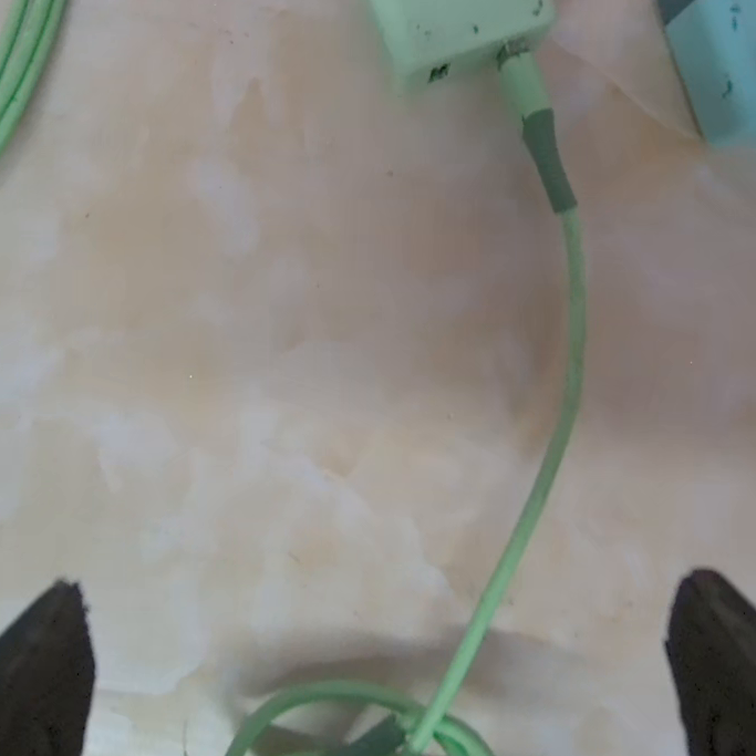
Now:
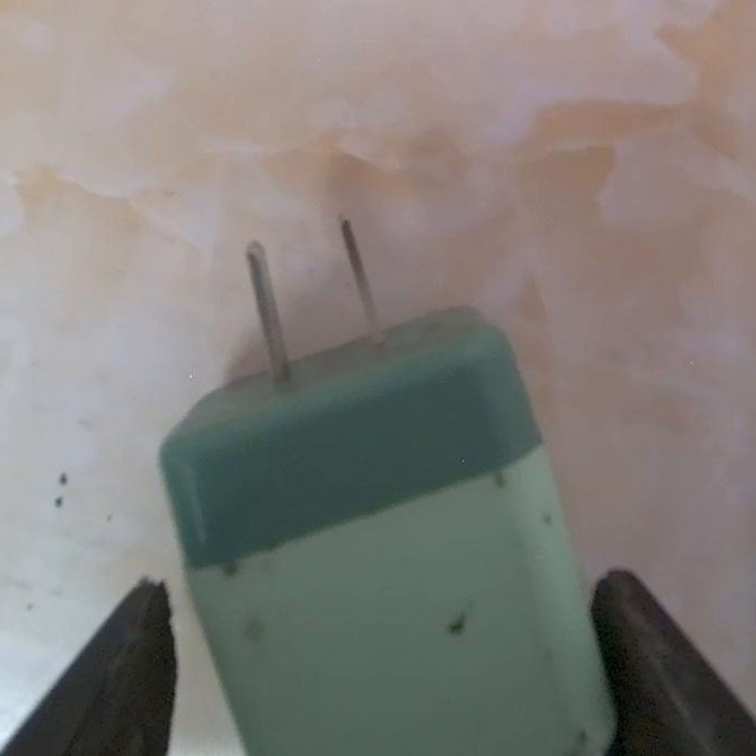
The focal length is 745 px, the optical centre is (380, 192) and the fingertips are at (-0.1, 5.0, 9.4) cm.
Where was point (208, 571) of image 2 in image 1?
out of view
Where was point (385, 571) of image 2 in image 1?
out of view
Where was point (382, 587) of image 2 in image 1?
out of view
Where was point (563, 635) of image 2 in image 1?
out of view
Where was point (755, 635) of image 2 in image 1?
[617, 43]
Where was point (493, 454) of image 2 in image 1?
out of view
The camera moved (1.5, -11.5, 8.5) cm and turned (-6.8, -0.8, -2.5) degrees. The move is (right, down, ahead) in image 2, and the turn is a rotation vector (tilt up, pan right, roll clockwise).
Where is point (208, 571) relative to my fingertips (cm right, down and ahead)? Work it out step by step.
Match in image 1: out of view, so can't triangulate
Depth by eye ≈ 7.8 cm
Right of the camera ≈ -1.8 cm
Down from the camera ≈ 3.7 cm
Offset = (right, down, depth) - fingertips = (-1.8, 3.7, 7.8) - (-0.1, 5.0, 9.4) = (-1.7, -1.3, -1.6) cm
Between the fingers? no
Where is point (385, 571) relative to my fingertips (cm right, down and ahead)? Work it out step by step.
Match in image 1: out of view, so can't triangulate
Depth by eye ≈ 7.9 cm
Right of the camera ≈ 0.1 cm
Down from the camera ≈ 3.8 cm
Offset = (right, down, depth) - fingertips = (0.1, 3.8, 7.9) - (-0.1, 5.0, 9.4) = (0.2, -1.2, -1.5) cm
Between the fingers? no
